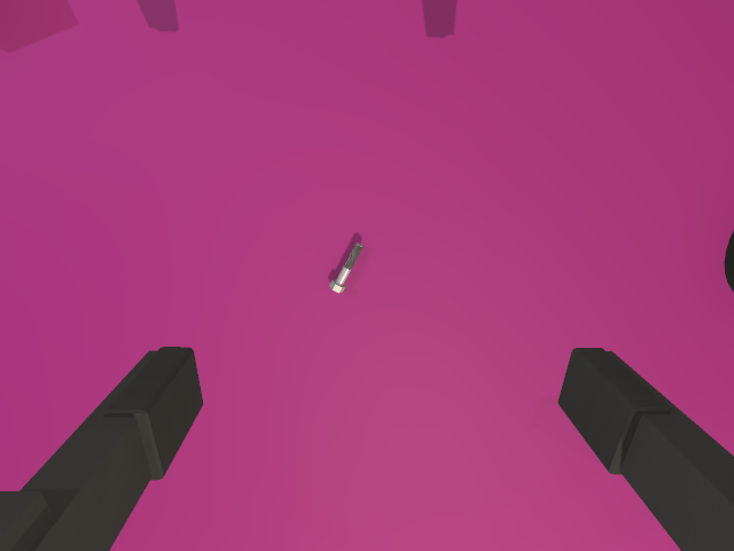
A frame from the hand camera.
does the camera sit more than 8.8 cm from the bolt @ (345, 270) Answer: Yes.
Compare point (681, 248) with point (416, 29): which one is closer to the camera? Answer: Depth-wise, of point (681, 248) and point (416, 29), the nearer is point (416, 29).
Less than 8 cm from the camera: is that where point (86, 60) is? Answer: No.
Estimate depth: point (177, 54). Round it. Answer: The distance from the camera to point (177, 54) is 17 cm.
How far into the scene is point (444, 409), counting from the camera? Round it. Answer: In this image, the depth of point (444, 409) is roughly 26 cm.
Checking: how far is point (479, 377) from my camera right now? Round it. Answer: In camera coordinates, point (479, 377) has a depth of 25 cm.
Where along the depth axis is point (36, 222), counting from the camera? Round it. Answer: Seen from the camera, point (36, 222) lies at a depth of 20 cm.
